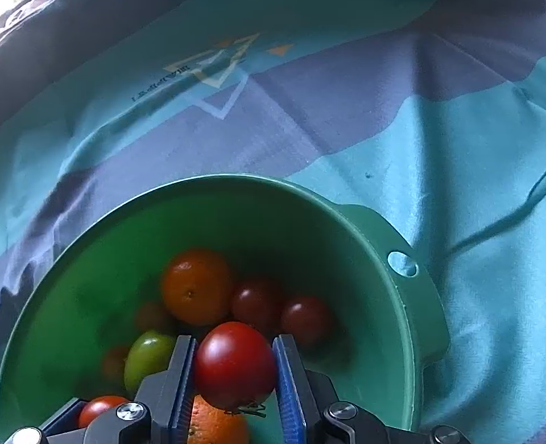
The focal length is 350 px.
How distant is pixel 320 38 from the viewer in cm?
38.9

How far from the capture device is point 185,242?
0.20 meters

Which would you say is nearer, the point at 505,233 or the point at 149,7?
the point at 505,233

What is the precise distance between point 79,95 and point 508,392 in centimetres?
58.3

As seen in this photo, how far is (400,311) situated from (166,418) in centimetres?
7.2

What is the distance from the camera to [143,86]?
43.4 cm

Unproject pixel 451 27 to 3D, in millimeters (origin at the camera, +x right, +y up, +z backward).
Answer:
(219, 236, -336)

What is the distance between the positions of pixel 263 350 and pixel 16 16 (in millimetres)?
762

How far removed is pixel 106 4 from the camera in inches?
16.43

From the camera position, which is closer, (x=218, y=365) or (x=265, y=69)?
(x=218, y=365)

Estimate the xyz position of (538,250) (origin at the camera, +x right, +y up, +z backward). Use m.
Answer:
(0.162, -0.012, -0.168)

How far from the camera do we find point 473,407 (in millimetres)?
132

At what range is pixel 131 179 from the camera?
319 mm

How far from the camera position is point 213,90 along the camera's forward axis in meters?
0.37

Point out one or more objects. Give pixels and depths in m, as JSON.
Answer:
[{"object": "darker round red tomato", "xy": [235, 366], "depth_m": 0.101}]

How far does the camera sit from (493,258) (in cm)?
17.8

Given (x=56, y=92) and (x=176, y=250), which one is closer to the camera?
(x=176, y=250)

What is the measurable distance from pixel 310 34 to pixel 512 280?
1.196 ft
